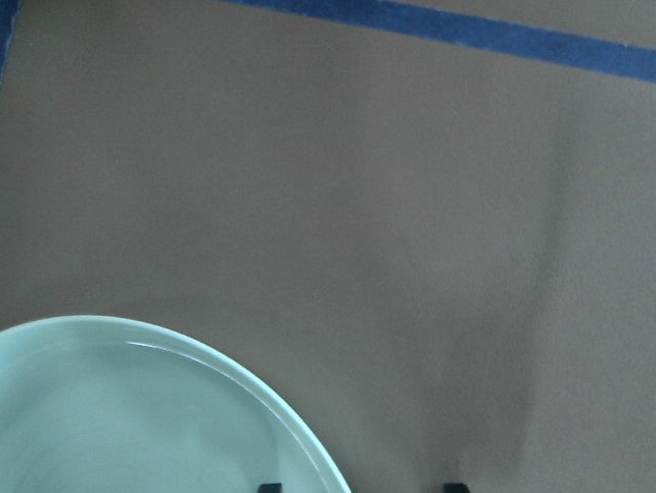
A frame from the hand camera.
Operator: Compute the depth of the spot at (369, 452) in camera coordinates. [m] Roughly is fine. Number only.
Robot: 0.16
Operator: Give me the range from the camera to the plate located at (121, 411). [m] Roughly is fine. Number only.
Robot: 0.17
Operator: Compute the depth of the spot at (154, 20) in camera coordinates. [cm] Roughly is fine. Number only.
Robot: 17
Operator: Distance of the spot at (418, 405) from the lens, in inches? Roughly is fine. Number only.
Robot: 6
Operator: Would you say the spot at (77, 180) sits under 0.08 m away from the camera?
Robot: No.
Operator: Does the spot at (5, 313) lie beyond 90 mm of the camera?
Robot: Yes.
